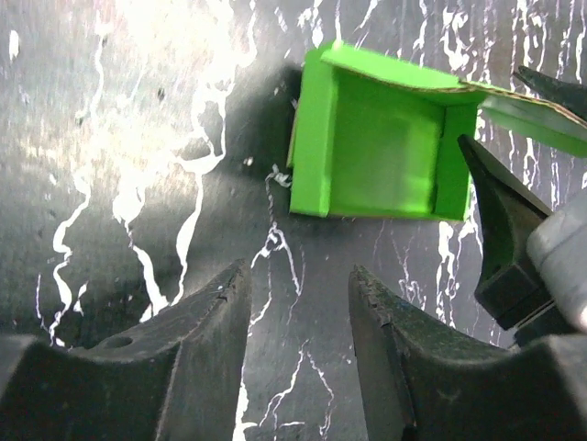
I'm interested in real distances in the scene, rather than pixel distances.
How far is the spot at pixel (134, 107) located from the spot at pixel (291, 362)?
It's about 14.5 cm.
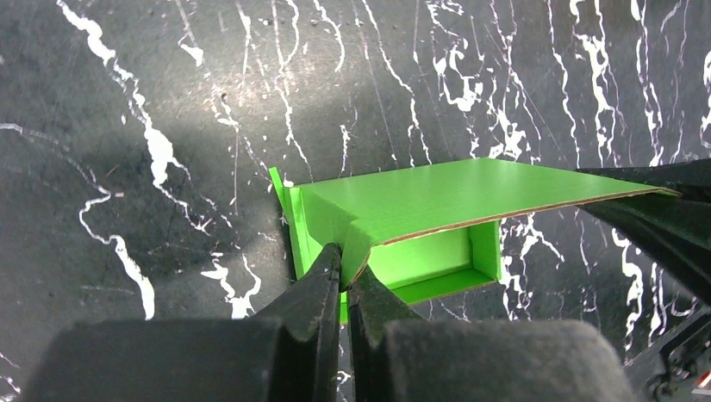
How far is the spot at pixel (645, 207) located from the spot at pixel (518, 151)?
It's about 13.9 cm.
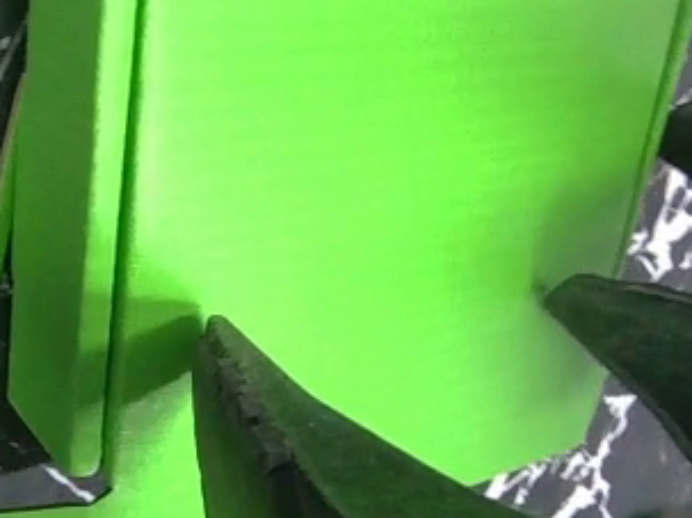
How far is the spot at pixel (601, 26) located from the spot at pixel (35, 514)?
It's about 12.7 cm.
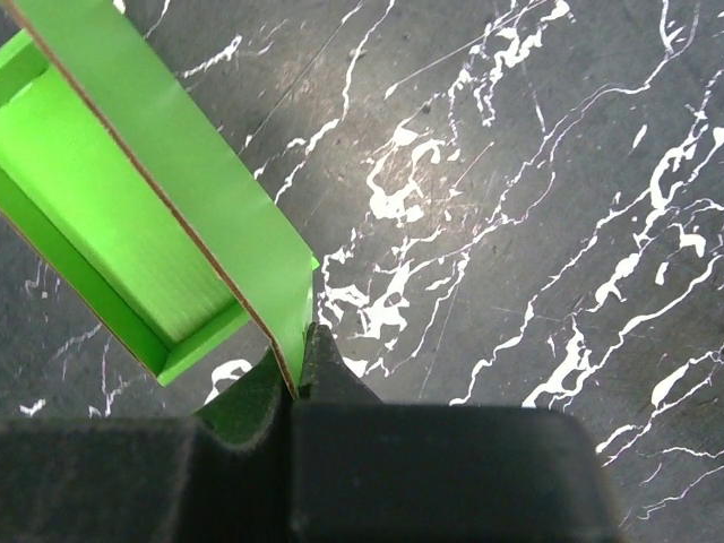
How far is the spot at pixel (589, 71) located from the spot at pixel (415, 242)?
It's about 10.4 cm.
